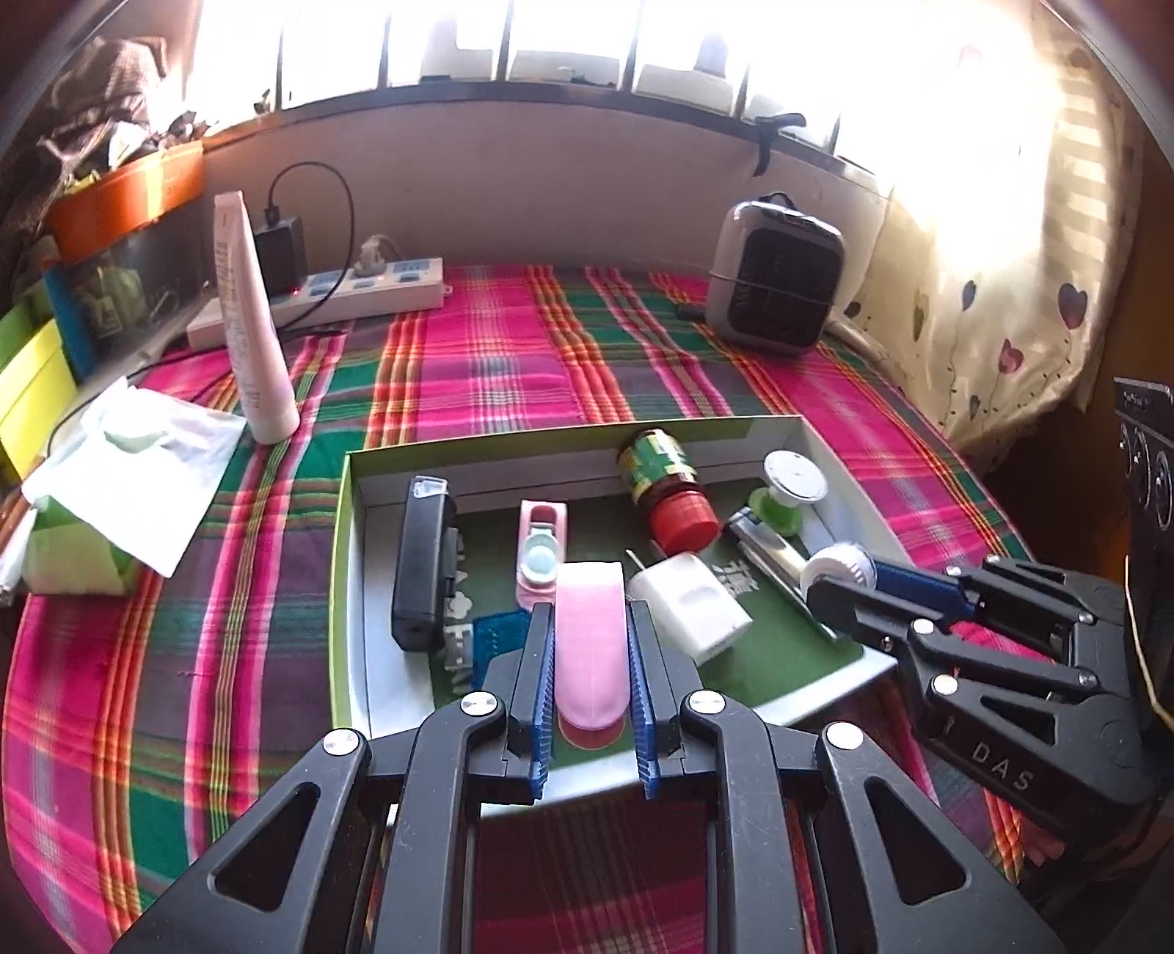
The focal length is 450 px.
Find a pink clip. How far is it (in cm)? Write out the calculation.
Position in the image: (544, 521)
Opposite edges: (517, 554), (564, 557)
Apparent size = √((564 − 517)² + (557 − 554)²) = 47 px
Actual size ≈ 1.8 cm
Depth = focal length × actual size / apparent size = 450 × 1.8 / 47 = 17.2 cm
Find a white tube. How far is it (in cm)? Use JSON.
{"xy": [250, 336], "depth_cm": 17.0}
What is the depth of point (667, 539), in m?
0.18
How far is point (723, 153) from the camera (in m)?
0.40
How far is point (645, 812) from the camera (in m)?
0.13
